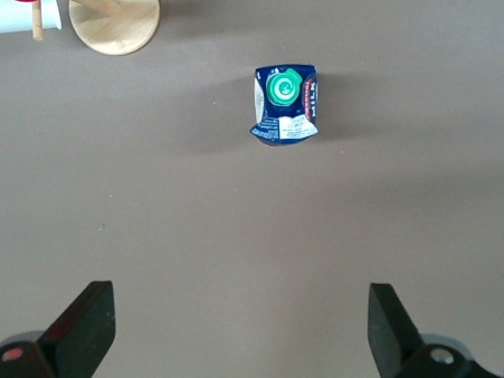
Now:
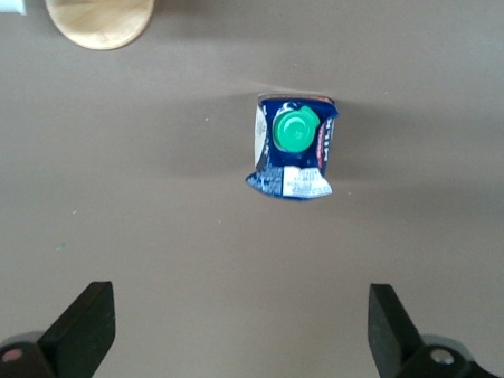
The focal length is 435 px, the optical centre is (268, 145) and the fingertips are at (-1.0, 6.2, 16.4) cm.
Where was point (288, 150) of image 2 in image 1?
[281, 104]
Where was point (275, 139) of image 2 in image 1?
[269, 96]
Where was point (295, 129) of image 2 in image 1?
[284, 87]
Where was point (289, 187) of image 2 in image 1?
[285, 132]
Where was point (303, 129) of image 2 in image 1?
[290, 86]
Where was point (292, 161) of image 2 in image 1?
[284, 113]
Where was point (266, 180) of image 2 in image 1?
[266, 129]
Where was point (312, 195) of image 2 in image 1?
[303, 136]
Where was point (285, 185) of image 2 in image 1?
[281, 131]
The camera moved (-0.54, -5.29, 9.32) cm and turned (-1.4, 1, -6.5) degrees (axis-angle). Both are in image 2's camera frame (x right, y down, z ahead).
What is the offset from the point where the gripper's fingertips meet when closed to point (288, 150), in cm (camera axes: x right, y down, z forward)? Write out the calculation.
Same point in image 1: (281, 104)
Lens distortion: small
Corrected for the turn = (281, 104) rotated by (1.4, -1, 6.5) degrees = (279, 95)
Shift in y = 95 − 150 = -55 px
Pixels from centre = 95 − 145 = -50 px
Depth = (focal length × move down − pixels from centre × move ahead) ÷ shift = (435 × (-5.29) − (-50) × 9.32) ÷ (-55) = (-2301.15 − (-466)) ÷ (-55) = -1835.15 ÷ (-55) = 33.4 cm
Right of the camera = (x − centre x) × depth ÷ focal length = (288 − 268) × 33.4 ÷ 435 = 1.5 cm
Down from the camera = (y − centre y) × depth ÷ focal length = (150 − 145) × 33.4 ÷ 435 = 0.4 cm
From the fingertips = (right, down, depth) − fingertips = (1.5, 0.4, 33.4) − (-1.0, 6.2, 16.4) = (2.5, -5.8, 17.0) cm
Would closing now pinch that exact spot? no
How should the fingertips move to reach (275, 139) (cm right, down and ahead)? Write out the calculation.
Same point in image 1: (269, 96)
Lens distortion: small
Corrected for the turn = (269, 96) rotated by (1.4, -1, 6.5) degrees = (268, 85)
Shift in y = 85 − 139 = -54 px
Pixels from centre = 85 − 145 = -60 px
Depth = (focal length × move down − pixels from centre × move ahead) ÷ shift = (435 × (-5.29) − (-60) × 9.32) ÷ (-54) = (-2301.15 − (-559.2)) ÷ (-54) = -1741.95 ÷ (-54) = 32.3 cm
Right of the camera = (x − centre x) × depth ÷ focal length = (275 − 268) × 32.3 ÷ 435 = 0.5 cm
Down from the camera = (y − centre y) × depth ÷ focal length = (139 − 145) × 32.3 ÷ 435 = -0.4 cm
From the fingertips = (right, down, depth) − fingertips = (0.5, -0.4, 32.3) − (-1.0, 6.2, 16.4) = (1.5, -6.6, 15.9) cm
Would closing now pinch that exact spot? no
